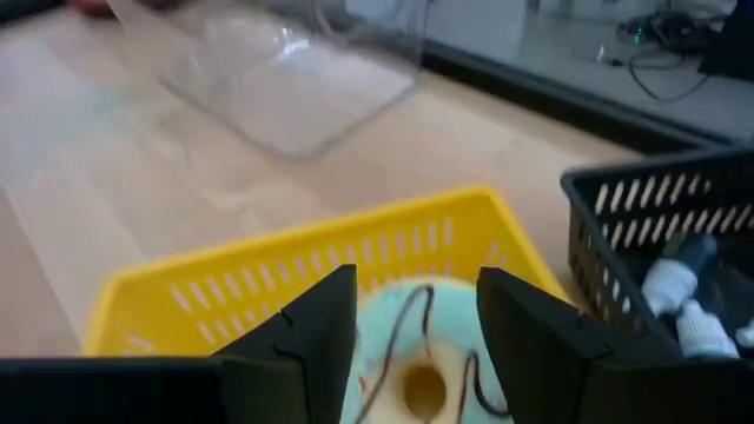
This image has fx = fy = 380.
<question>Please find the distance between the blue-iced donut and the gripper's fingertips. Reply in plain English.</question>
<answer>The blue-iced donut lies roughly 3.2 cm from the fingertips.</answer>
